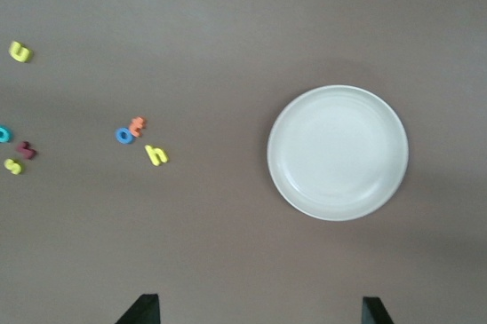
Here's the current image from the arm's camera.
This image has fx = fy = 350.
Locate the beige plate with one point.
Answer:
(339, 152)
